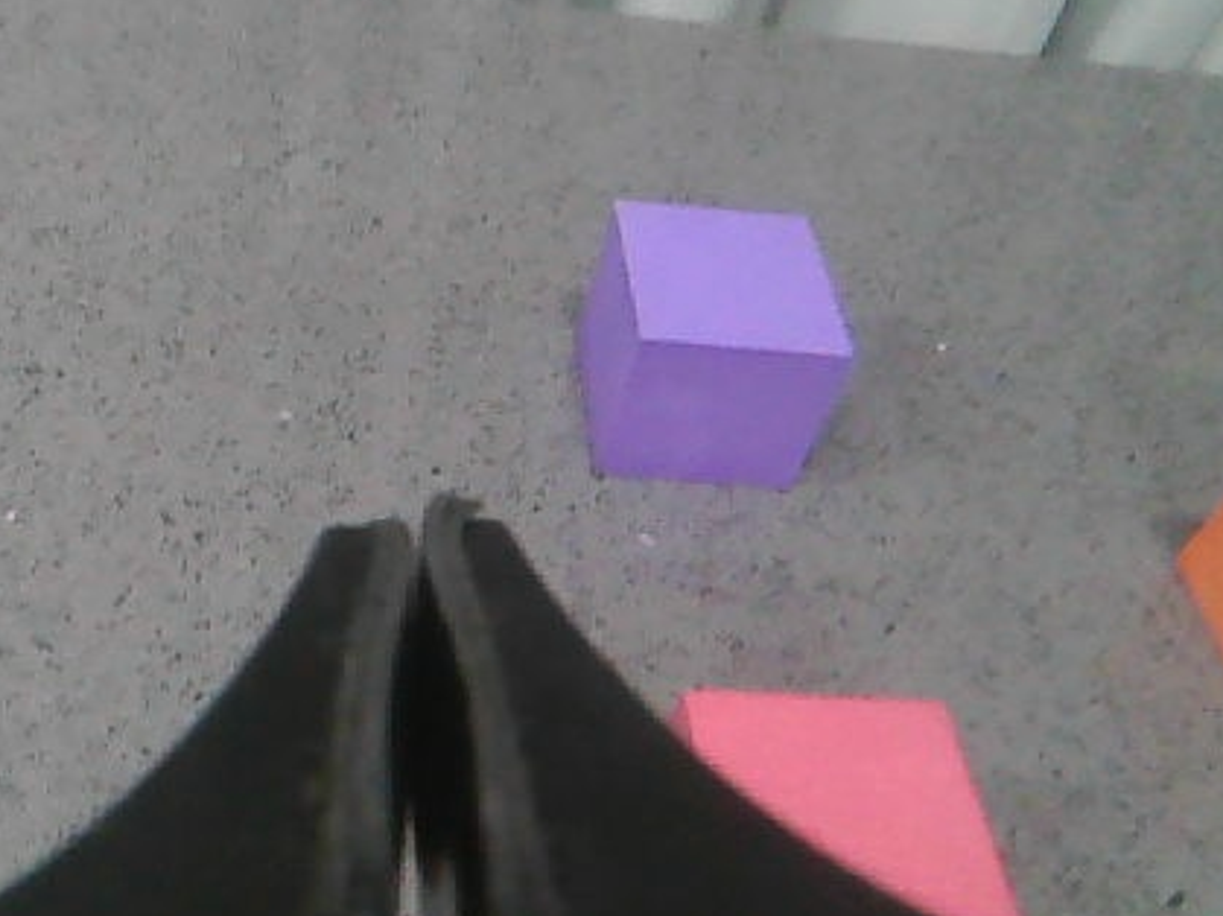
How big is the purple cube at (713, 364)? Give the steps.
True size ≈ 8.1 cm
Opposite edges: (704, 479), (726, 211)
Size in pixels = √((726 - 704)² + (479 - 211)²) = 269 px
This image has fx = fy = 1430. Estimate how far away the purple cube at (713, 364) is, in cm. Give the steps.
Depth = focal length · true size / size in pixels = 1430 · 8.1 / 269 = 43.1 cm
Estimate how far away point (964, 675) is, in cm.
39.4
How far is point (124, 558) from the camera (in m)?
0.390
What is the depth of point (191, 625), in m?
0.378
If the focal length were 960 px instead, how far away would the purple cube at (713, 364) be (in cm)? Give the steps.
Depth = focal length · true size / size in pixels = 960 · 8.1 / 269 = 28.9 cm
